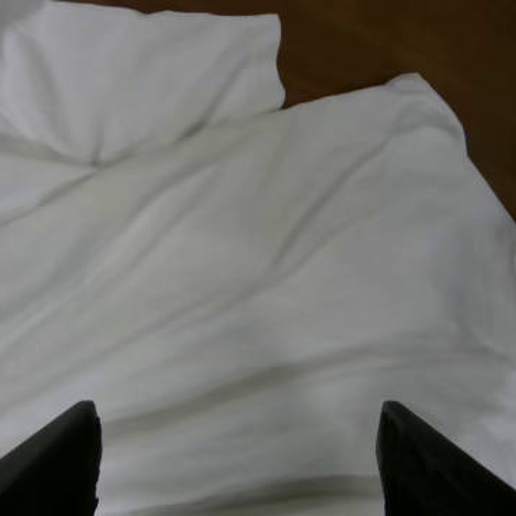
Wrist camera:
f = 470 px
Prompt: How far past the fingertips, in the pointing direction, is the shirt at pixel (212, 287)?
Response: about 193 mm

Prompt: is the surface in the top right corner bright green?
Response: No, the surface in the top right corner is dark brown.

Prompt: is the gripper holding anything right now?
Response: No, the jaws are apart with nothing gripped between them.

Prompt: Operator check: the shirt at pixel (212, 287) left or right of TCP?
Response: left

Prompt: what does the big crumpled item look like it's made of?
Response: Fabric

